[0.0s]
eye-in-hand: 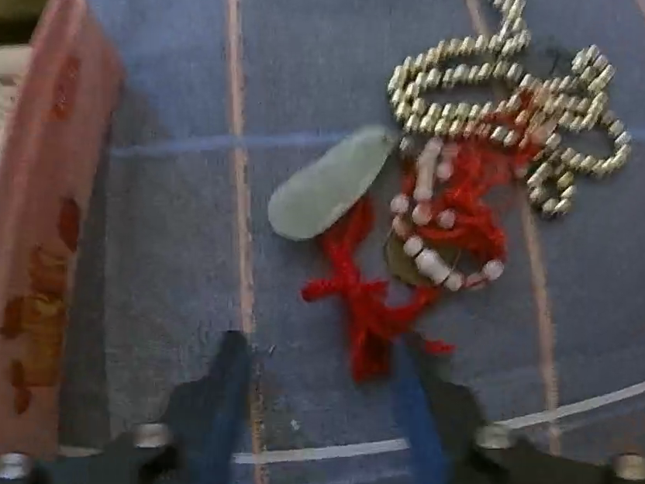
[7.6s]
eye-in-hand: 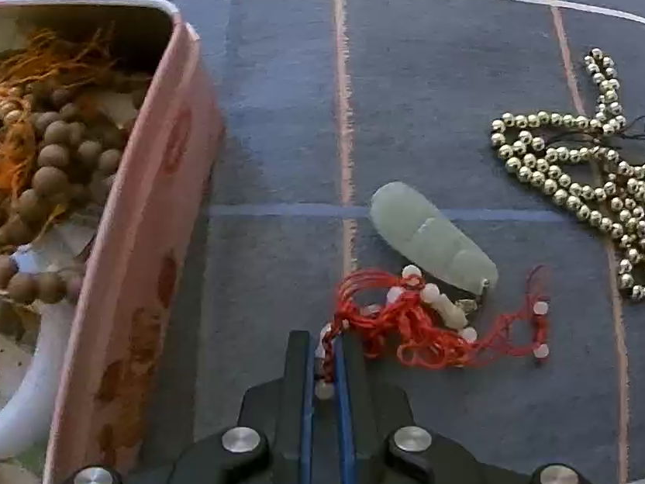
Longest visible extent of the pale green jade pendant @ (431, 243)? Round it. 0.04 m
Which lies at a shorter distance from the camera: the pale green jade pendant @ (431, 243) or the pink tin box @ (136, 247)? The pink tin box
